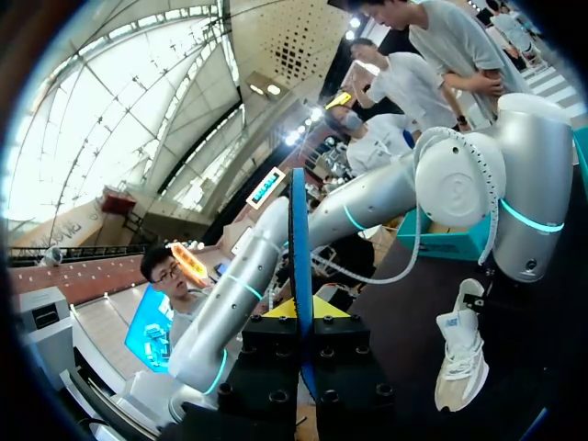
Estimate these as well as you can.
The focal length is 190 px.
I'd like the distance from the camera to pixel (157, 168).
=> Maybe 4.31 m.
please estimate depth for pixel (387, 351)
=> It's roughly 0.51 m from the lens.
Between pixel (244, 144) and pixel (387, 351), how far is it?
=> Approximately 7.27 m.
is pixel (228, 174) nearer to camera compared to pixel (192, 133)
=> No
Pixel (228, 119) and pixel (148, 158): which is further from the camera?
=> Looks like pixel (228, 119).
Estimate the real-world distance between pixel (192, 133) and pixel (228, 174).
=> My estimate is 2.20 m.
